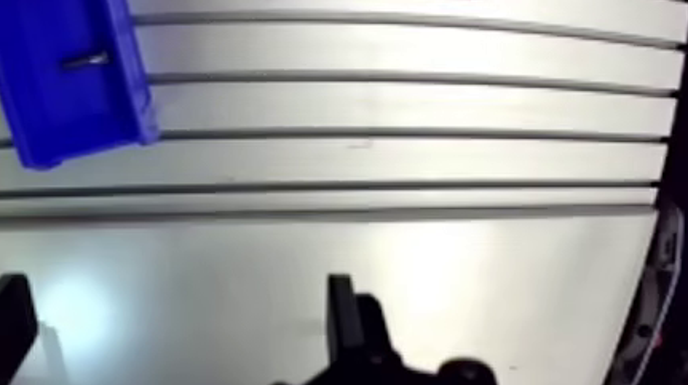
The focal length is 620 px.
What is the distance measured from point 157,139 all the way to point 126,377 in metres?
0.272

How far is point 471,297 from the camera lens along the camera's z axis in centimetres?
60.8

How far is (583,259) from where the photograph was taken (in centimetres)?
61.3

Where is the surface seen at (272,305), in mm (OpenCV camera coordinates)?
(-68, 108, 575)

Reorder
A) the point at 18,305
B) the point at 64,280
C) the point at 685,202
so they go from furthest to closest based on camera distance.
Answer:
1. the point at 685,202
2. the point at 64,280
3. the point at 18,305

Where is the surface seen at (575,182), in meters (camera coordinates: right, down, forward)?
(0.234, -0.011, 0.587)

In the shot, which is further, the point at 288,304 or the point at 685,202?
the point at 685,202

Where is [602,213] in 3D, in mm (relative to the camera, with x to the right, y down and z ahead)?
(269, 19, 596)

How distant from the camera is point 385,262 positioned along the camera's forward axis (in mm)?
579

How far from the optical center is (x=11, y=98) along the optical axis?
0.403 m

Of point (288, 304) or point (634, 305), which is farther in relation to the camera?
point (634, 305)

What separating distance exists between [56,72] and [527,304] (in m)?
0.512

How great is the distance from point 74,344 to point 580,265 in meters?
0.532

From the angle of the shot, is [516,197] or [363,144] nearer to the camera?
[363,144]

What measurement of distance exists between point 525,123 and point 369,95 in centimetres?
15.2

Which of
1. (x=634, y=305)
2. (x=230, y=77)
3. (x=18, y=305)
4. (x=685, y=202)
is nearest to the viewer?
(x=18, y=305)

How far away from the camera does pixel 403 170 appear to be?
0.552m

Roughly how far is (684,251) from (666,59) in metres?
1.601

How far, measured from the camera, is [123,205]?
524mm

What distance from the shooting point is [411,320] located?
0.610m

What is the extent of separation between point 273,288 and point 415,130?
196 millimetres

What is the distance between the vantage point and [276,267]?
55.9cm

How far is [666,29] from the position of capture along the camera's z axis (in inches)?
20.91
